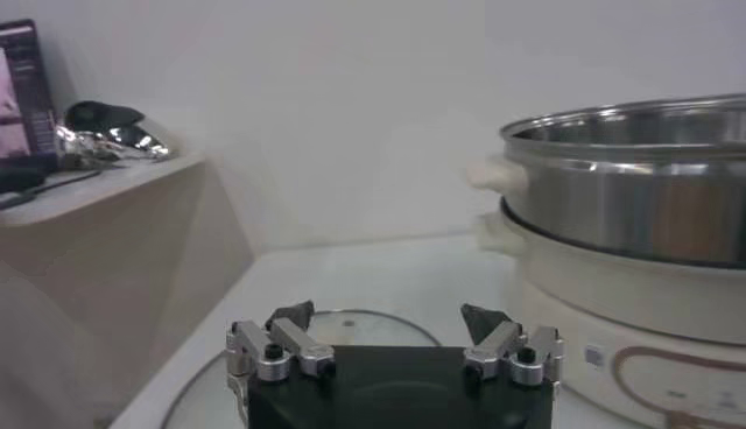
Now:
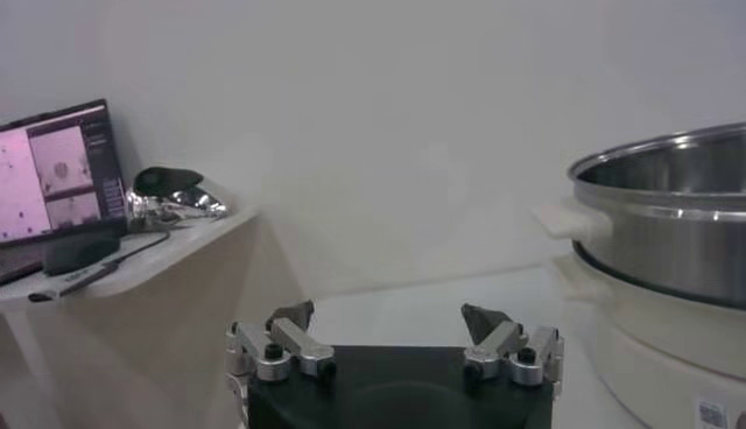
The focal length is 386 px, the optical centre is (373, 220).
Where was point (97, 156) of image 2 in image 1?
[24, 84]
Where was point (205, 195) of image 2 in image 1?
[147, 136]
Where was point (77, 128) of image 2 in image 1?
[1, 50]
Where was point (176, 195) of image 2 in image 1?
[114, 132]
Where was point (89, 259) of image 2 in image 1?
[6, 187]
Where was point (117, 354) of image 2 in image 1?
[48, 299]
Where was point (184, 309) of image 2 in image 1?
[123, 255]
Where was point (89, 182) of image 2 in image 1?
[15, 112]
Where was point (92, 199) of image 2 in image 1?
[19, 132]
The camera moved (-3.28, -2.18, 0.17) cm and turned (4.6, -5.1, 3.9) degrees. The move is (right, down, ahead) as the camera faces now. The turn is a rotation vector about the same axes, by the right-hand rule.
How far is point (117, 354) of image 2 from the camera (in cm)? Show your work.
Same point in image 1: (48, 299)
Lens distortion: small
With the camera's turn undone = (48, 299) rotated by (-4.6, 5.1, -3.9) degrees = (103, 345)
Parallax in x = 103 - 117 = -14 px
Pixels from centre = 103 - 373 = -270 px
Depth = (focal length * move right - pixels from centre * move ahead) / parallax = (386 * (-3.28) - (-270) * 0.17) / (-14) = (-1266.08 - (-45.9)) / (-14) = -1220.18 / (-14) = 87.2 cm
